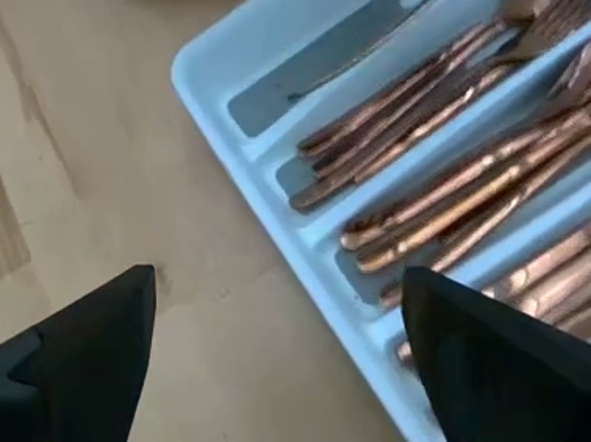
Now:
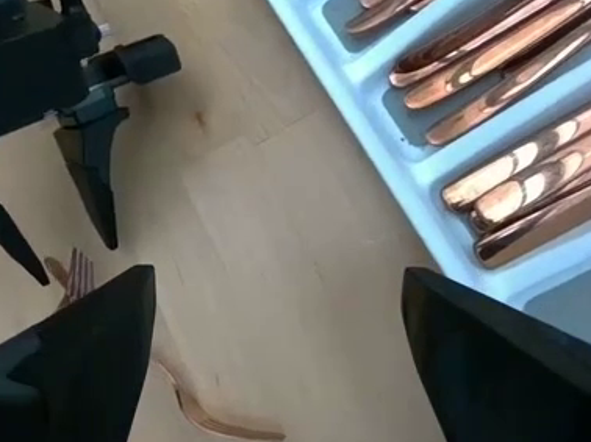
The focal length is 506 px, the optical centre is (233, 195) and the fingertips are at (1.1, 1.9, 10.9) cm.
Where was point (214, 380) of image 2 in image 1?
out of view
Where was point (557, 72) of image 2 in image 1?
[483, 243]
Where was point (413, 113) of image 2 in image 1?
[364, 276]
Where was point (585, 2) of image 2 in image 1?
[511, 174]
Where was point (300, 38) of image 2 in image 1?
[255, 201]
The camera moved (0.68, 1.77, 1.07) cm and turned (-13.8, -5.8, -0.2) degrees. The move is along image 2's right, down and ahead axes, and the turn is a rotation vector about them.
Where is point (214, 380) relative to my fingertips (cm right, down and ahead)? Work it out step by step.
Match in image 1: out of view, so can't triangulate
Depth: about 27.7 cm
Right of the camera = (x - centre x) * depth / focal length = (214 - 233) * 27.7 / 506 = -1.0 cm
Down from the camera = (y - centre y) * depth / focal length = (380 - 195) * 27.7 / 506 = 10.1 cm
Offset = (right, down, depth) - fingertips = (-1.0, 10.1, 27.7) - (1.1, 1.9, 10.9) = (-2.1, 8.2, 16.8) cm
Between the fingers? no
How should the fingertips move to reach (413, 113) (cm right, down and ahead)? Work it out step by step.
Match in image 1: (364, 276)
Lens distortion: small
Without the rotation = (364, 276) rotated by (13.8, 5.8, 0.2) degrees = (419, 154)
Parallax in y = 154 - 113 = 41 px
Pixels from centre = 154 - 195 = -41 px
Depth = (focal length * move down - pixels from centre * move ahead) / parallax = (506 * 1.77 - (-41) * 1.07) / 41 = (895.62 - (-43.87)) / 41 = 939.49 / 41 = 22.9 cm
Right of the camera = (x - centre x) * depth / focal length = (413 - 233) * 22.9 / 506 = 8.1 cm
Down from the camera = (y - centre y) * depth / focal length = (113 - 195) * 22.9 / 506 = -3.7 cm
Offset = (right, down, depth) - fingertips = (8.1, -3.7, 22.9) - (1.1, 1.9, 10.9) = (7.0, -5.6, 12.0) cm
Between the fingers? no
